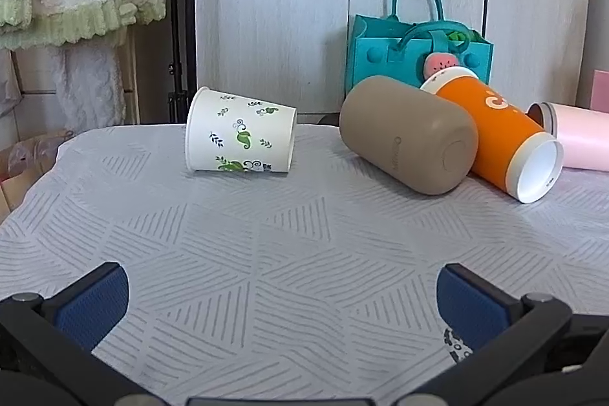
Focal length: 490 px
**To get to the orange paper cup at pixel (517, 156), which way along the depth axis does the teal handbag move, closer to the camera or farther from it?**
closer

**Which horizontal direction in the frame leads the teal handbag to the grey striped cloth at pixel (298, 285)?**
left

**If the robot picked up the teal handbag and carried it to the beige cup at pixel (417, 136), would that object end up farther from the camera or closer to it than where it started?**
closer

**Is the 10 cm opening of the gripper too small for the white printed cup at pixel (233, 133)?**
no

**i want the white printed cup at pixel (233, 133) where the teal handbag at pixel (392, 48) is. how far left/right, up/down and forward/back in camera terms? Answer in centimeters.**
right: 24.9 cm / up: 18.7 cm / forward: 51.6 cm

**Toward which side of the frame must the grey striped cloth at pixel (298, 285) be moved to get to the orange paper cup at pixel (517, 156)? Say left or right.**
right

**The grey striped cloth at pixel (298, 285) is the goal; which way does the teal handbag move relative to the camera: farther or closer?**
closer

